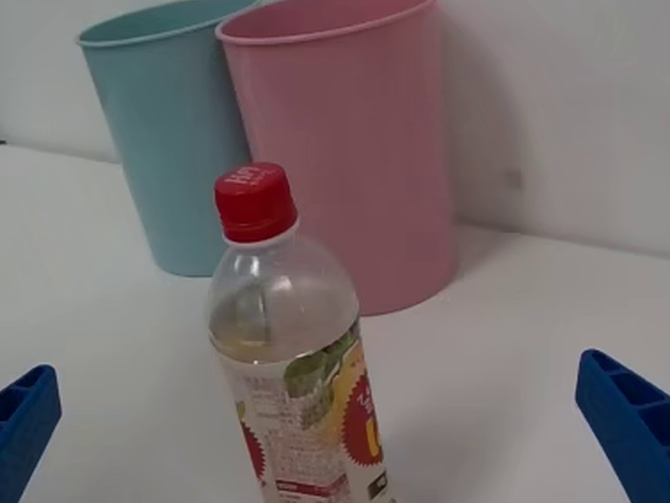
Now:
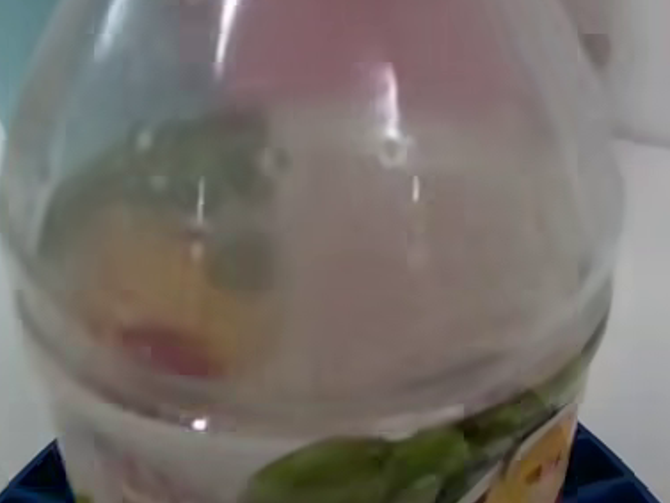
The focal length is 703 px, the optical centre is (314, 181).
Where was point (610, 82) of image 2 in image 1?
[527, 200]
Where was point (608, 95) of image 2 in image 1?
[528, 208]
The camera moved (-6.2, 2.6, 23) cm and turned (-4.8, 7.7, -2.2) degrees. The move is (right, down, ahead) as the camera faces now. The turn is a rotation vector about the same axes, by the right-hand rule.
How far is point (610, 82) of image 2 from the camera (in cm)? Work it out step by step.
In image 1: (527, 200)
Lens distortion: small
Corrected for the turn = (527, 200) rotated by (4.8, -7.7, 2.2) degrees = (428, 147)
Shift in x = 428 - 610 = -182 px
Pixels from centre = 428 - 314 = 114 px
Depth = (focal length * move right - pixels from centre * move ahead) / shift = (703 * (-6.2) - 114 * 23) / (-182) = (-4358.6 - 2622) / (-182) = -6980.6 / (-182) = 38.4 cm
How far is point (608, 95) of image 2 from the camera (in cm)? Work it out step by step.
In image 1: (528, 208)
Lens distortion: small
Corrected for the turn = (528, 208) rotated by (4.8, -7.7, 2.2) degrees = (428, 155)
Shift in x = 428 - 608 = -180 px
Pixels from centre = 428 - 314 = 114 px
Depth = (focal length * move right - pixels from centre * move ahead) / shift = (703 * (-6.2) - 114 * 23) / (-180) = (-4358.6 - 2622) / (-180) = -6980.6 / (-180) = 38.8 cm
